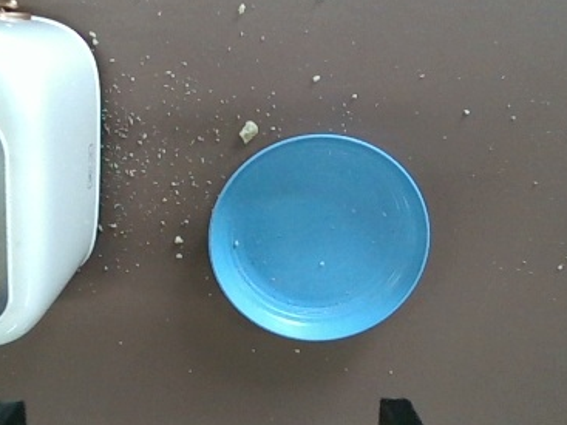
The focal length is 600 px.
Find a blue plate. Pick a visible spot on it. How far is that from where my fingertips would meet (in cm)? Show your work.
Where the fingertips would meet: at (205, 412), depth: about 16.4 cm
Blue plate: at (319, 221), depth: about 54.7 cm
Ahead = object depth - fingertip depth = 54.7 - 16.4 = 38.3 cm
Right of the fingertips: about 8.0 cm
Down from the fingertips: about -2.9 cm
Straight-line distance = sqrt(ahead^2 + right^2 + down^2) = sqrt(38.3^2 + 8.0^2 + (-2.9)^2) = 39.2 cm
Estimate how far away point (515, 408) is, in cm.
60.7
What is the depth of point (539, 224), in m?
0.552
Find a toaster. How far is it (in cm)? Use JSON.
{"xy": [6, 74], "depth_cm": 36.1}
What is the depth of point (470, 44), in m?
0.508
